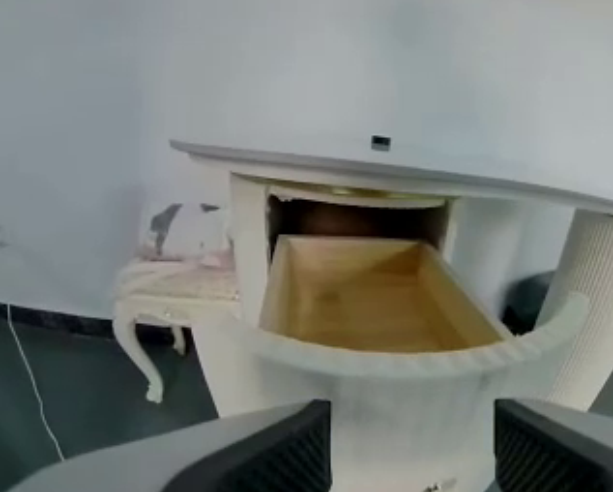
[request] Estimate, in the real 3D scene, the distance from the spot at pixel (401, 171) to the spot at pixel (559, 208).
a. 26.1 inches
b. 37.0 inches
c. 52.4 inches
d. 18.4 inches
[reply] b. 37.0 inches
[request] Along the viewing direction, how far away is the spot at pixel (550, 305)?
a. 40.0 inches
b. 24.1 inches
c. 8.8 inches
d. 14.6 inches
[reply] b. 24.1 inches
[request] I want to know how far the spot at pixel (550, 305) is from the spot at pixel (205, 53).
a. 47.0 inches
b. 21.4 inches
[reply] a. 47.0 inches
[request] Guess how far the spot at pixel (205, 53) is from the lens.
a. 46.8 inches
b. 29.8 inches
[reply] b. 29.8 inches
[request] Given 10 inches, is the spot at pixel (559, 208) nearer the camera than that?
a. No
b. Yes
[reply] a. No
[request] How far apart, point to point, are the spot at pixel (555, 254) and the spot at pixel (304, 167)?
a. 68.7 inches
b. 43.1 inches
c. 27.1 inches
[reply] b. 43.1 inches
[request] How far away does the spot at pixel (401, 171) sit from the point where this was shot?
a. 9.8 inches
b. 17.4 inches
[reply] a. 9.8 inches
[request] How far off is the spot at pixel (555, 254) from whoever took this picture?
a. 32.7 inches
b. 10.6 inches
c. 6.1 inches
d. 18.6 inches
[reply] a. 32.7 inches
